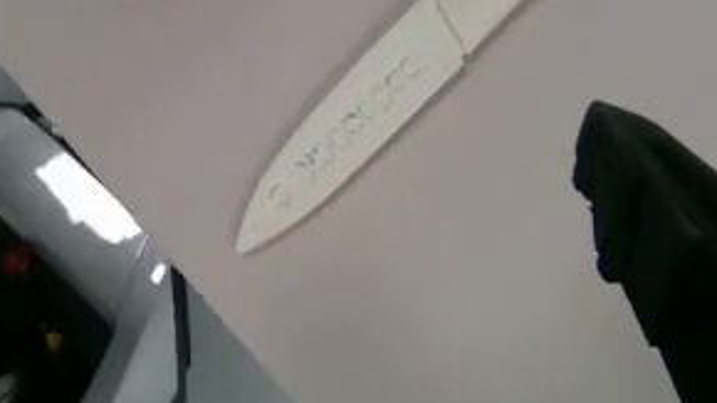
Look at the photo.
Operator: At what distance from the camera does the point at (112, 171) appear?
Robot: ~25.3 centimeters
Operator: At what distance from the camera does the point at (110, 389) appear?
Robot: ~83.7 centimeters
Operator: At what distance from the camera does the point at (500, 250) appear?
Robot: ~26.6 centimeters
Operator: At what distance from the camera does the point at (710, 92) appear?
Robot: ~27.3 centimeters
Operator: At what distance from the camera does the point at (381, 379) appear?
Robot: ~26.2 centimeters
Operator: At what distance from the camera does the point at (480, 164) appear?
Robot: ~26.6 centimeters
